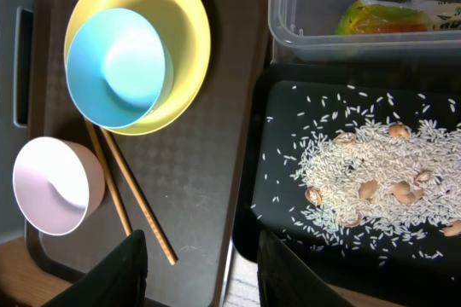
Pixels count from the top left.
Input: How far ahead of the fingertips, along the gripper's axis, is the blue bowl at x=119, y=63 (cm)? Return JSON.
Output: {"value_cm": 27.1}
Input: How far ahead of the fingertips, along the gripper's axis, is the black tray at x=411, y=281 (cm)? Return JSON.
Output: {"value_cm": 11.2}
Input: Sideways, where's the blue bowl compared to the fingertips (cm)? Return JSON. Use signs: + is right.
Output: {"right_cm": -9.7}
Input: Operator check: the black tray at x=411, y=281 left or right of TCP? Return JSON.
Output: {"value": "right"}
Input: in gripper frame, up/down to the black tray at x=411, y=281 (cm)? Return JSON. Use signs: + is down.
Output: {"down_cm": 14.5}
